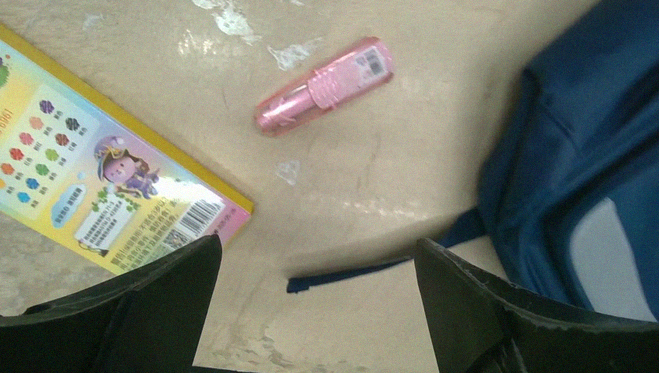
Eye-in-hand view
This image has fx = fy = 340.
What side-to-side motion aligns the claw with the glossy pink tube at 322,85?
0.1 centimeters right
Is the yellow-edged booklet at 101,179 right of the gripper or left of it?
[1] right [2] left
2
